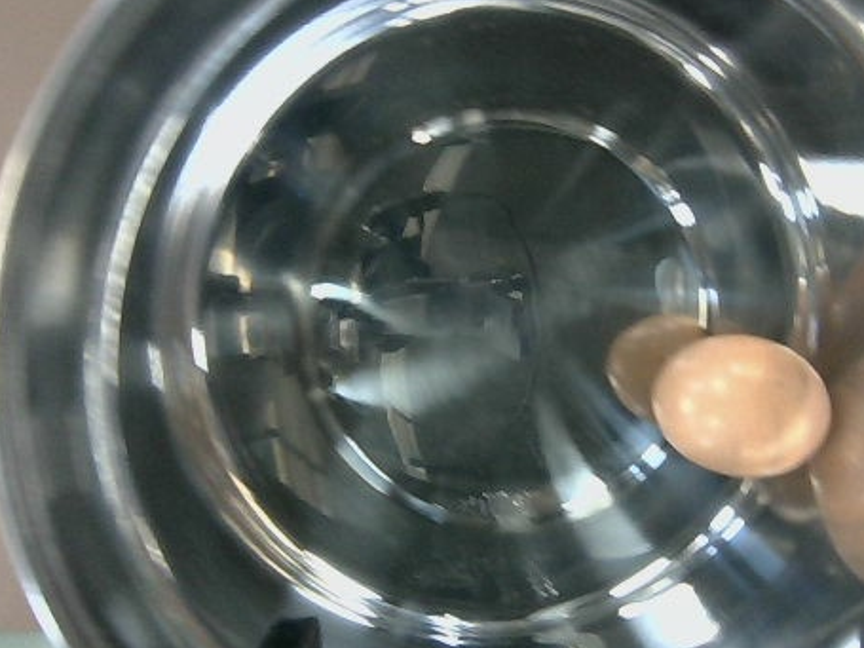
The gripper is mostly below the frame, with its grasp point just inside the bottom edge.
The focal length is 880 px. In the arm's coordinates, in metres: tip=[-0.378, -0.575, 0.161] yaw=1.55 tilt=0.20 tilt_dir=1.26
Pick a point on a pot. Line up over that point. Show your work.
Pot: pixel (390, 132)
Spot straight below the gripper: (477, 433)
Offset right in the picture ≈ -0.026 m
Offset up in the picture ≈ 0.096 m
Picture right, in the arm's axes = (cos(yaw), sin(yaw)) = (cos(1.55), sin(1.55)) = (0.021, 1.000)
Picture up, in the arm's axes = (-sin(yaw), cos(yaw)) = (-1.000, 0.021)
Move = offset right * picture right + offset up * picture up = -0.026 * (0.021, 1.000) + 0.096 * (-1.000, 0.021) = (-0.097, -0.024) m
Target = tip + move = (-0.378, -0.575) + (-0.097, -0.024) = (-0.475, -0.599) m
Length of the move = sqrt((-0.097)^2 + (-0.024)^2) = 0.100 m
Already lined up (within 0.02 m)? 0.100 >= 0.02, so no
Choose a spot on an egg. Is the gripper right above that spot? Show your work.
Egg: pixel (741, 403)
Spot straight below the gripper: (477, 433)
Offset right in the picture ≈ 0.068 m
Offset up in the picture ≈ 0.019 m
Picture right, in the arm's axes = (cos(yaw), sin(yaw)) = (cos(1.55), sin(1.55)) = (0.021, 1.000)
Picture up, in the arm's axes = (-sin(yaw), cos(yaw)) = (-1.000, 0.021)
Move = offset right * picture right + offset up * picture up = 0.068 * (0.021, 1.000) + 0.019 * (-1.000, 0.021) = (-0.018, 0.068) m
Target = tip + move = (-0.378, -0.575) + (-0.018, 0.068) = (-0.396, -0.507) m
Length of the move = sqrt((-0.018)^2 + 0.068^2) = 0.070 m
Lined up (within 0.02 m)? 0.070 >= 0.02, so no
